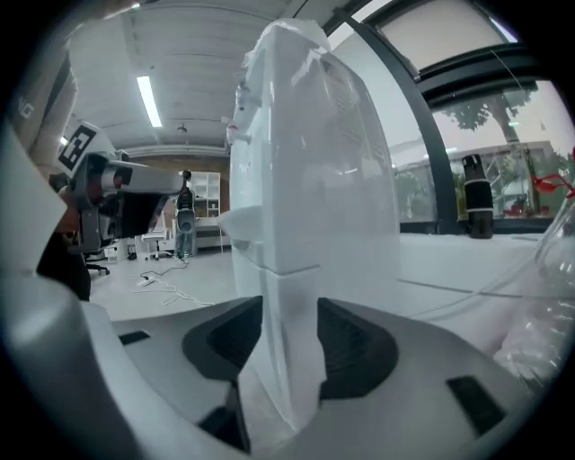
### How far is the surface at <187, 176> to the surface at <220, 183>?
about 1.07 metres

### Identify whichever of the surface at <402, 193> and the surface at <207, 241> lies farther from the camera.
the surface at <207, 241>

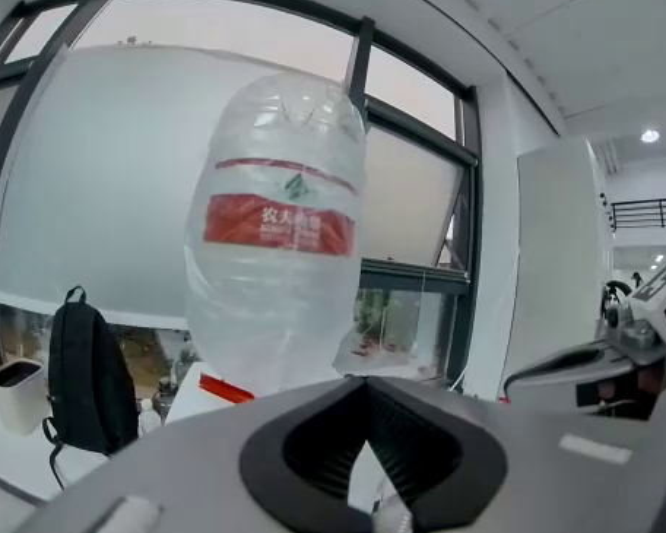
### How far is the surface at <485, 269> to the surface at <373, 339>?
about 0.81 metres

### Identify whichever of the surface at <487, 91> and the surface at <288, 206> lies farther from the camera.
the surface at <487, 91>

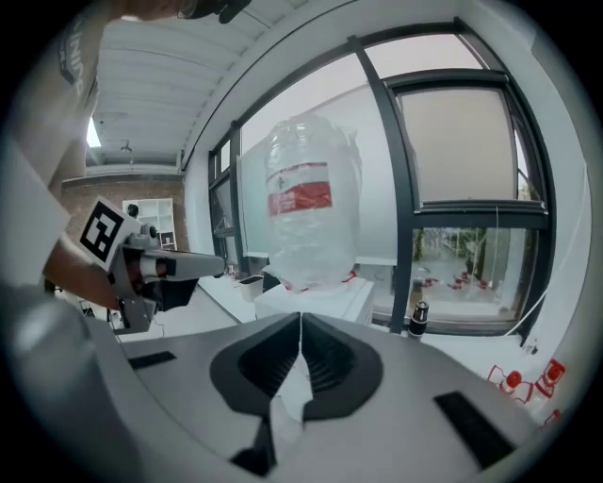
### How far is the surface at <228, 276> to the surface at <392, 281>?
about 2.13 metres

### Identify whichever of the surface at <178, 225> and the surface at <392, 281> lies farther from the camera.
the surface at <178, 225>

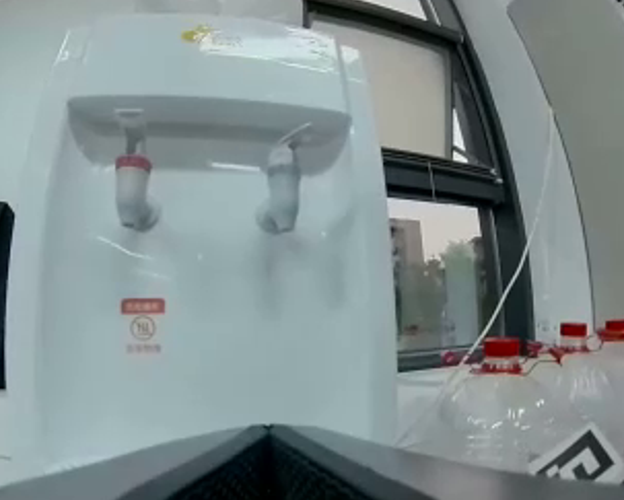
### How far is the surface at <29, 225> to the surface at <223, 416>?
about 0.21 metres

### Identify whichever of the surface at <223, 416> and the surface at <40, 309> lies farther from the camera.
the surface at <223, 416>

